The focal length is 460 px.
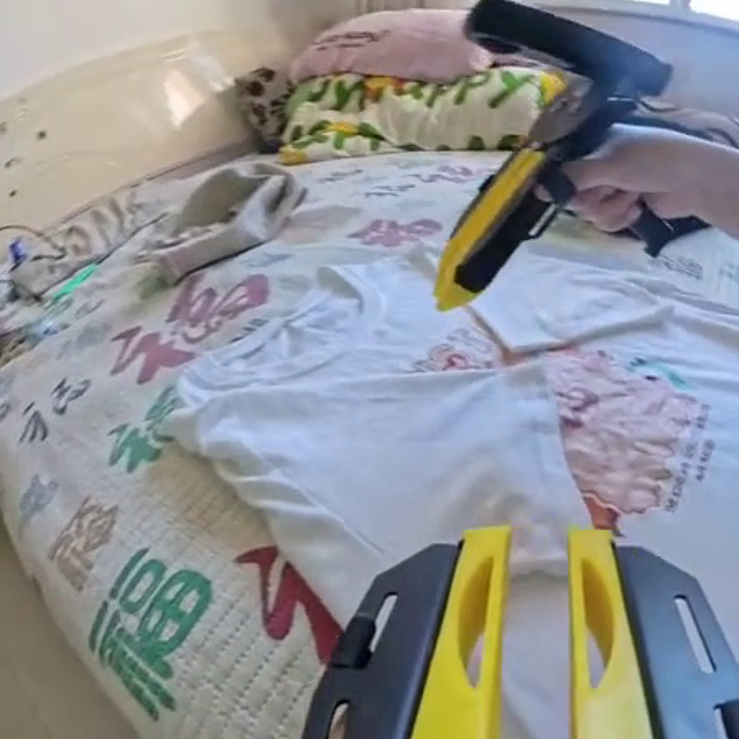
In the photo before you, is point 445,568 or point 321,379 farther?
point 321,379

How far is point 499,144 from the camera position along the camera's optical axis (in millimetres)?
1325

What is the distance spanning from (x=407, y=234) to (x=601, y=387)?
432 millimetres

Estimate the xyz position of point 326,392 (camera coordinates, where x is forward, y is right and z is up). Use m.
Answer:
(0.395, -0.035, -0.018)

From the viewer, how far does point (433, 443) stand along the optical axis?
0.323 meters

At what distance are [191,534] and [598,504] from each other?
0.276 metres

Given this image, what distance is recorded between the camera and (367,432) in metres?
0.346

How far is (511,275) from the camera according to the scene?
530mm

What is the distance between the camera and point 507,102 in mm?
1283

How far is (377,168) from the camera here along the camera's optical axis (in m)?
1.167

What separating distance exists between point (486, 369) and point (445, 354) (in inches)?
1.65

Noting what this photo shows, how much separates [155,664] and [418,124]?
1518mm

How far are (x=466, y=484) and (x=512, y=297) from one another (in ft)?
0.859

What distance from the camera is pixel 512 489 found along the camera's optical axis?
27.9 centimetres

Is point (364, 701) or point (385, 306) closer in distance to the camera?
point (364, 701)

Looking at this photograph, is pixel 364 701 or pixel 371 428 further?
pixel 371 428

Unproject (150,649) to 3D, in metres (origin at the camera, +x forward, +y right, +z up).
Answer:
(0.245, -0.149, -0.153)

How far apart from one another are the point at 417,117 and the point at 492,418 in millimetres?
1360

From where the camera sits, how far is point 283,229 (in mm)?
828

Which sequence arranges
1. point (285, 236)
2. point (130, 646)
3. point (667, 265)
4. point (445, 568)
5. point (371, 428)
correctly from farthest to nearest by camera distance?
point (285, 236), point (667, 265), point (371, 428), point (130, 646), point (445, 568)

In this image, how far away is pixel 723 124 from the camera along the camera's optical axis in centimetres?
106.3

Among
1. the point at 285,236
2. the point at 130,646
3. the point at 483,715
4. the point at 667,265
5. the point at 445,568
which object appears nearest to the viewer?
the point at 483,715

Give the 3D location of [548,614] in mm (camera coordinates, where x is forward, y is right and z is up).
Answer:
(196, 86, -122)
